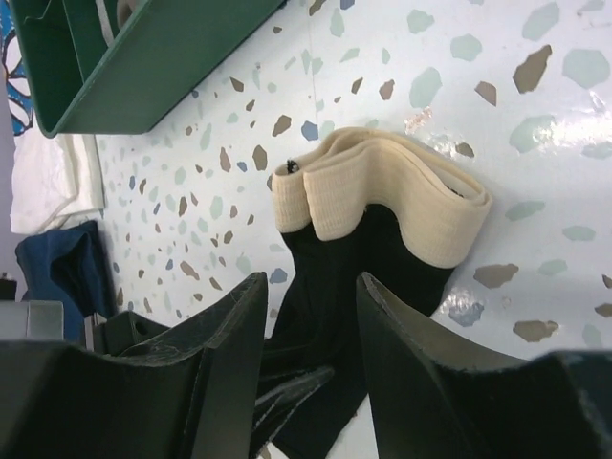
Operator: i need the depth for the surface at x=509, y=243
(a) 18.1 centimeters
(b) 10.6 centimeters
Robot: (a)
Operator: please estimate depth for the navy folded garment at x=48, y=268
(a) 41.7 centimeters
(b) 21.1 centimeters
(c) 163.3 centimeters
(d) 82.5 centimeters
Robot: (a)
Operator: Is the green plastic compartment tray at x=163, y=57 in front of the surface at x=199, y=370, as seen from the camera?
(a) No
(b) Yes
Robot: (a)
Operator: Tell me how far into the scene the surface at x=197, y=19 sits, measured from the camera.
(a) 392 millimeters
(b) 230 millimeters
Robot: (b)
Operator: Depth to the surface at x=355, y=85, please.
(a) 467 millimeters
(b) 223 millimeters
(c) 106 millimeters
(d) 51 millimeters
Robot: (b)
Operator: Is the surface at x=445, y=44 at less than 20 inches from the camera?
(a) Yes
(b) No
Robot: (a)
